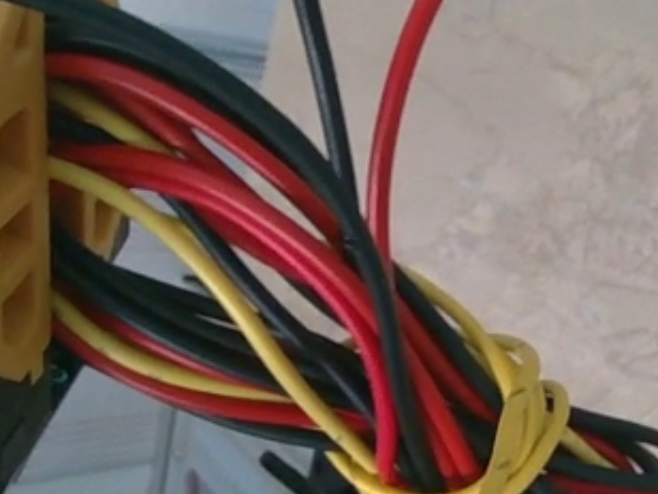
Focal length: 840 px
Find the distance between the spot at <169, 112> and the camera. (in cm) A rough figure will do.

It's 12 cm away.

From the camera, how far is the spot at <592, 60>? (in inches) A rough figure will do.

Looks like 14 in.

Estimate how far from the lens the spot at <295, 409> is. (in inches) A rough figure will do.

The spot at <295, 409> sits about 5 in away.

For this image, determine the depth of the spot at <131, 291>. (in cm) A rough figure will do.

Approximately 13 cm.

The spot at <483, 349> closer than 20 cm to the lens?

yes

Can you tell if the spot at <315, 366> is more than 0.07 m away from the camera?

yes

